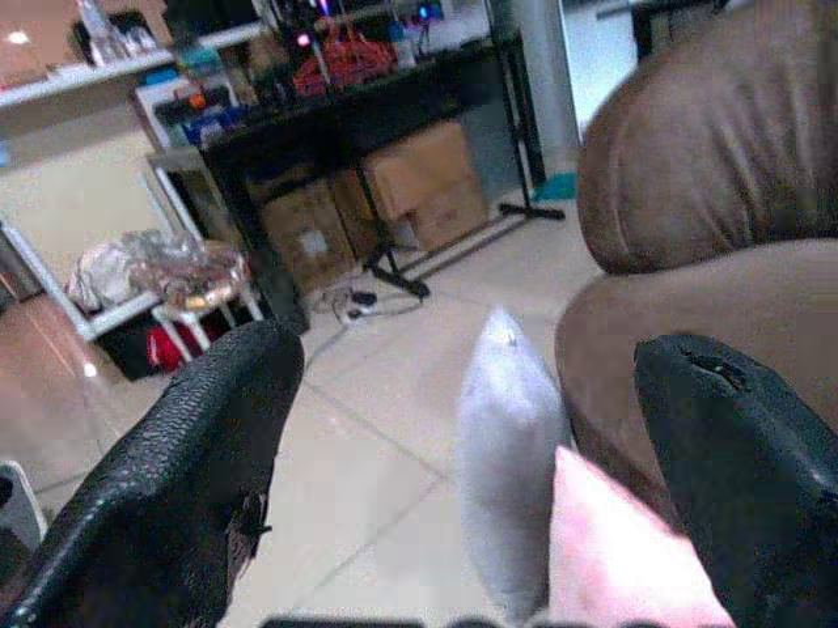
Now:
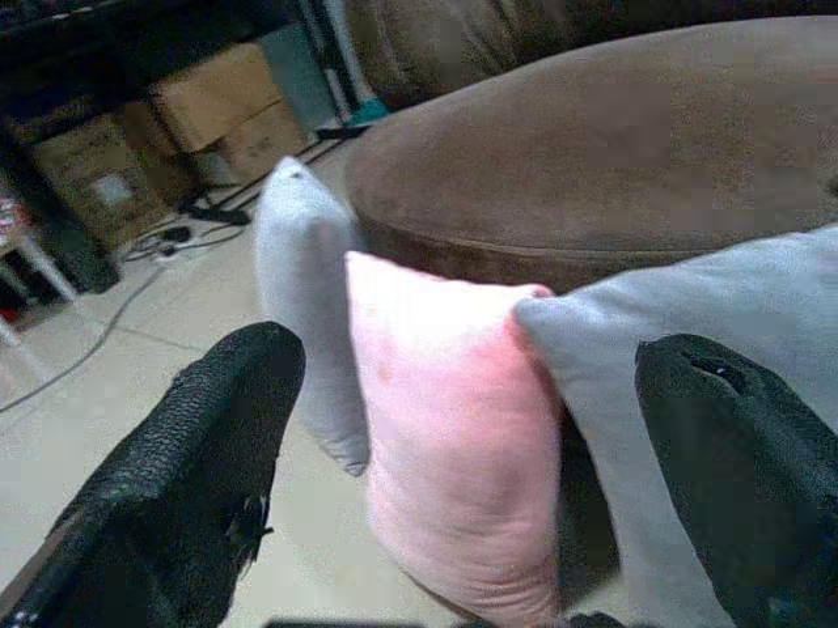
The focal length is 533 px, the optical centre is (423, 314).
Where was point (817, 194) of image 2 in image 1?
out of view
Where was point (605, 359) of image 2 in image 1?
out of view
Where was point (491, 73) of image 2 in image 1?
[721, 252]
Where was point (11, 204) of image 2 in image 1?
[240, 259]
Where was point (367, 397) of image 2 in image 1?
[556, 598]
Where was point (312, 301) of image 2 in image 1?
[512, 477]
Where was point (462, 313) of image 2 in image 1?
[691, 603]
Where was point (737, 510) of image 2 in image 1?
on the gripper
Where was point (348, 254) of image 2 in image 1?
[559, 450]
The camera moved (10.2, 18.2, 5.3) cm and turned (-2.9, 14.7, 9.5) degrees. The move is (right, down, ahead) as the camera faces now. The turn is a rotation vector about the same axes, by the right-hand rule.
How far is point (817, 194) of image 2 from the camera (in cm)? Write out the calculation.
Match in image 1: out of view, so can't triangulate
Estimated depth ≈ 34.3 cm
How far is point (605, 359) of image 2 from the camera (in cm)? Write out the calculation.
Match in image 1: out of view, so can't triangulate
Estimated depth ≈ 33.6 cm
